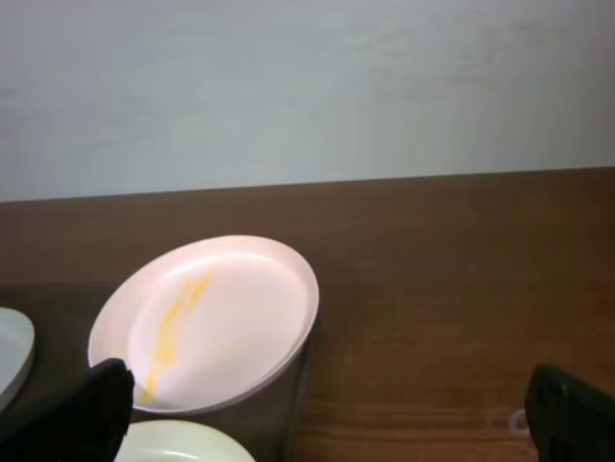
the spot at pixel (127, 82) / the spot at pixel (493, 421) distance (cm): 60.4
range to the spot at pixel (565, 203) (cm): 48.7
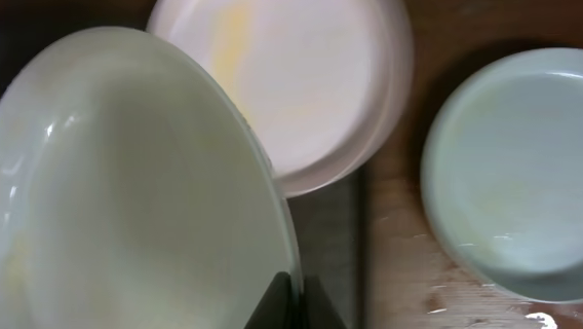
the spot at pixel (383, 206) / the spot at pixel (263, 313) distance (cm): 21.5
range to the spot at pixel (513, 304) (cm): 25.8
